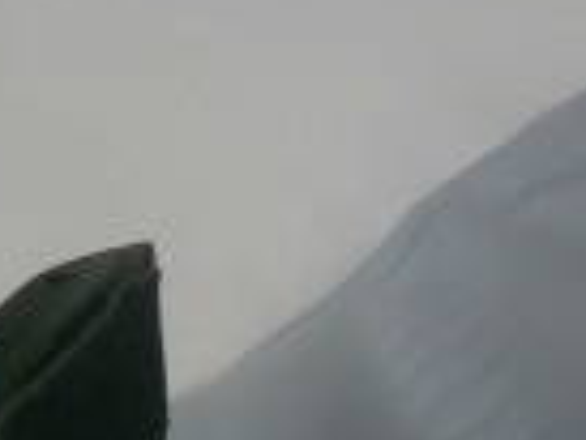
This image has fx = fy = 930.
What depth would a depth sensor at the camera report for point (579, 429)? Report lengths in centimetres. Answer in a sentence.
I'd estimate 17.4 centimeters.
How far is point (459, 96) located from point (412, 211)? Report lengths in centimetres. Answer in a sentence.
I get 4.3 centimeters.
What's the z-distance of point (459, 96) from the camera? Report lengths in centimetres. Tell me briefly.
Somewhere near 25.3 centimeters.
Give me the depth of point (412, 211). Report lengths in centimetres. Tell me briefly.
About 22.9 centimeters from the camera.
What distance separates point (579, 429) from point (327, 164)? Report lengths in centimetres. Tell me briefly.
About 10.5 centimeters.
